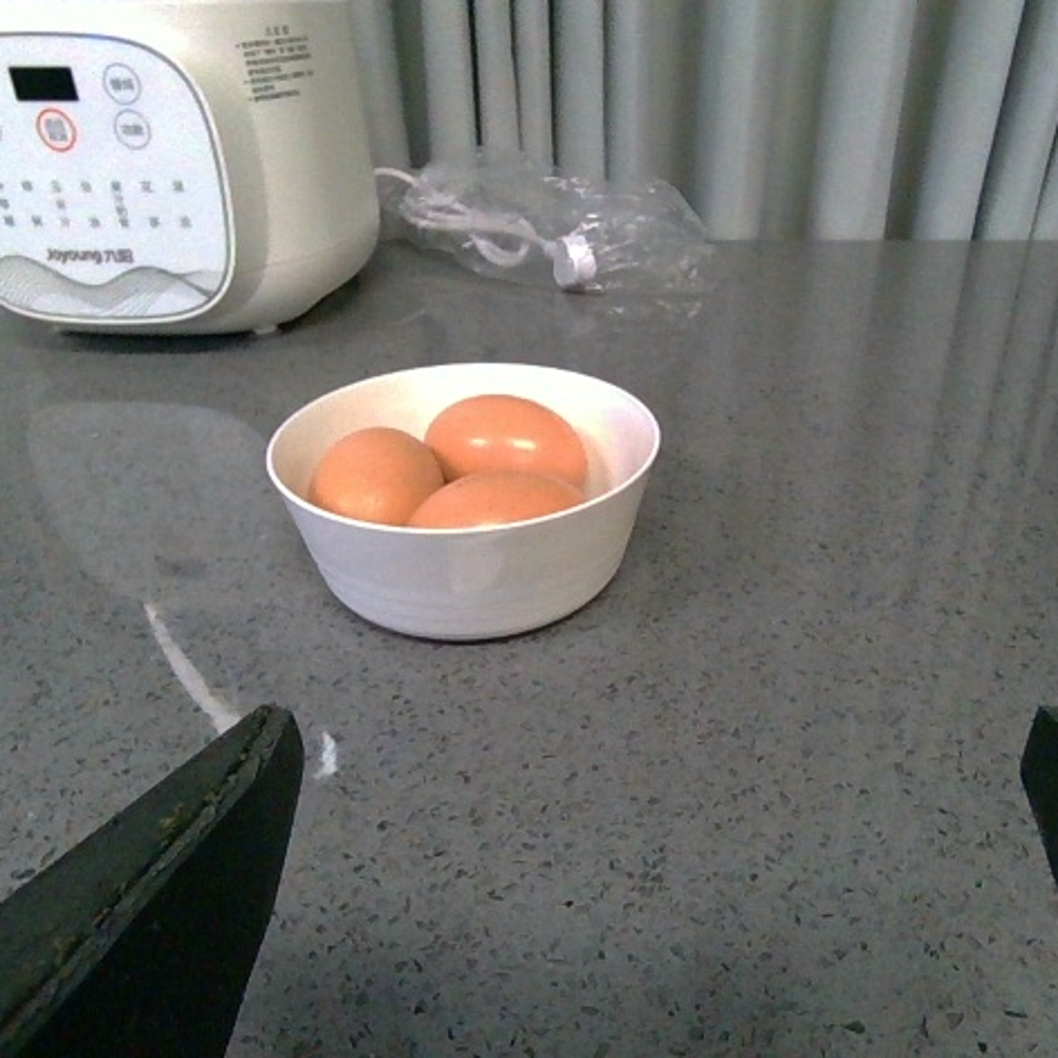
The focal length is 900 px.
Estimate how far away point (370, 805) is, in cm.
20.8
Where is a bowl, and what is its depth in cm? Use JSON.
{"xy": [509, 577], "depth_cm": 23.6}
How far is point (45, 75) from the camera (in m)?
0.394
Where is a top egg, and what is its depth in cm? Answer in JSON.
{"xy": [494, 431], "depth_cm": 29.2}
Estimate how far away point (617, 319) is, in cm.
52.0
